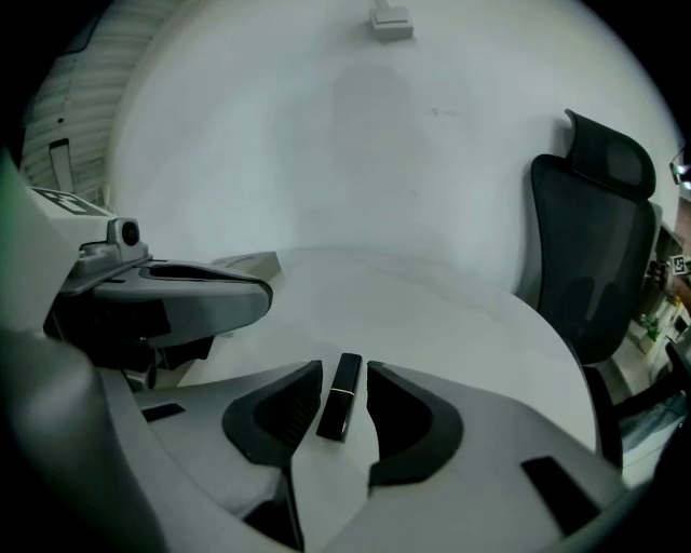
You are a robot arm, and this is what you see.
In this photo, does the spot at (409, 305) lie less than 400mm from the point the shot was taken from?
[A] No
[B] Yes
[B]
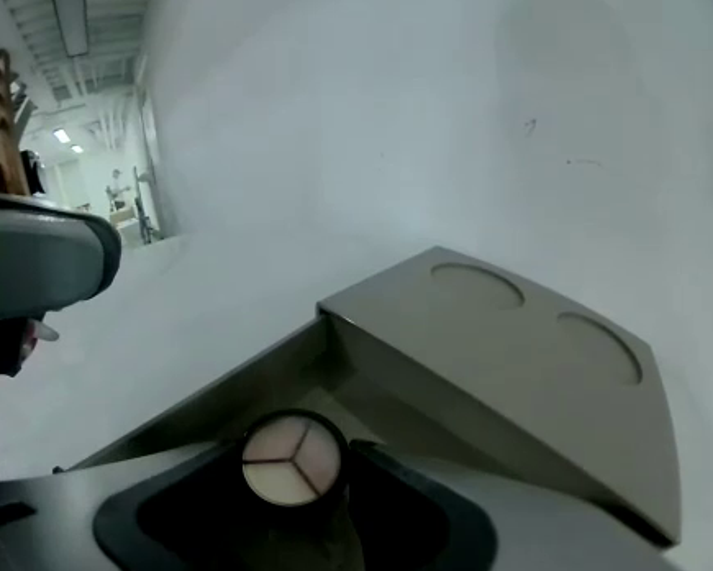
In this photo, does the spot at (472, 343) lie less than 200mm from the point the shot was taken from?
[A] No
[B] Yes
[B]
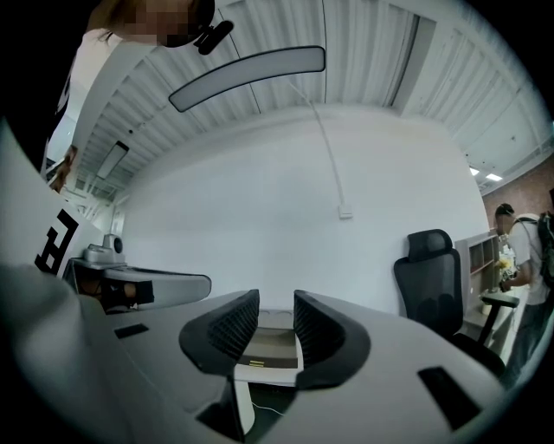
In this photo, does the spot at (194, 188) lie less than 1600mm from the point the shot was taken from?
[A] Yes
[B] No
[A]
